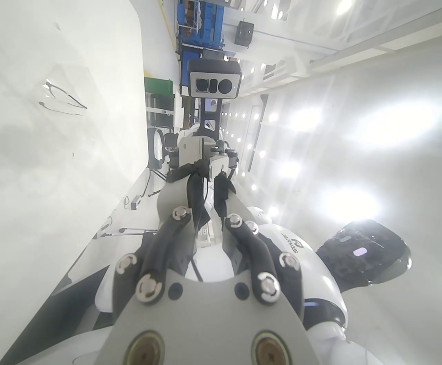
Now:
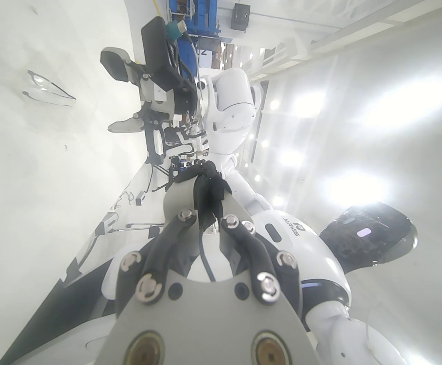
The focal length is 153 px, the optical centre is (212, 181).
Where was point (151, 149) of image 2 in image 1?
[151, 154]
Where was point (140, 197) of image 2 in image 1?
[136, 201]
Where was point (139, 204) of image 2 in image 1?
[134, 208]
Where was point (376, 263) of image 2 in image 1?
[372, 283]
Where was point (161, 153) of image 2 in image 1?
[160, 158]
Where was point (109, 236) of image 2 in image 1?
[101, 241]
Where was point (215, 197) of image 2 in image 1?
moved
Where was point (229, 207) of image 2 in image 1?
moved
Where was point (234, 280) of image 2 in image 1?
on the gripper
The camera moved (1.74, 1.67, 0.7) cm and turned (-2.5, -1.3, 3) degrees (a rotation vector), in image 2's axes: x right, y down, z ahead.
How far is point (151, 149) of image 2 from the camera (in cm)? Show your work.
In image 1: (151, 154)
Lens distortion: small
Corrected for the turn = (151, 154) rotated by (2.5, 1.3, -3) degrees = (153, 150)
Disparity in x = 153 - 151 = 2 px, too small to triangulate
Depth by eye ~ 259.4 cm
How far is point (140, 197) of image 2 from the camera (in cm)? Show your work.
In image 1: (136, 201)
Lens distortion: small
Corrected for the turn = (136, 201) rotated by (2.5, 1.3, -3) degrees = (142, 198)
Disparity in x = 142 - 140 = 2 px, too small to triangulate
Depth by eye ~ 255.6 cm
